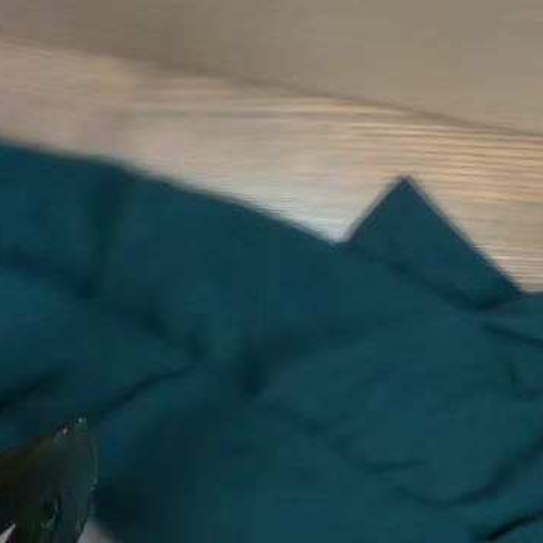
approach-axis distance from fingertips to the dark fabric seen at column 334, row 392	225 millimeters.
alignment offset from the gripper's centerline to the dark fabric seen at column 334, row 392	3 millimeters to the right and 175 millimeters down.
